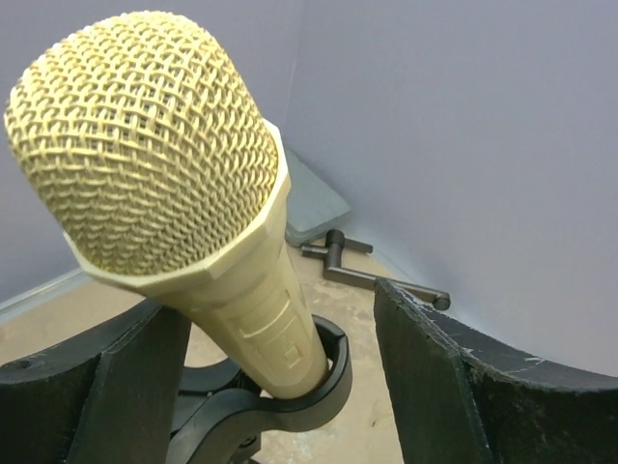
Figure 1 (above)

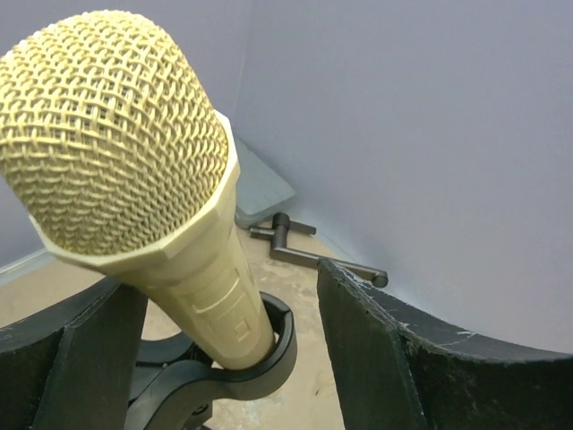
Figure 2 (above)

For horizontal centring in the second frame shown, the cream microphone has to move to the right.
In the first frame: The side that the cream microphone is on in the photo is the left.
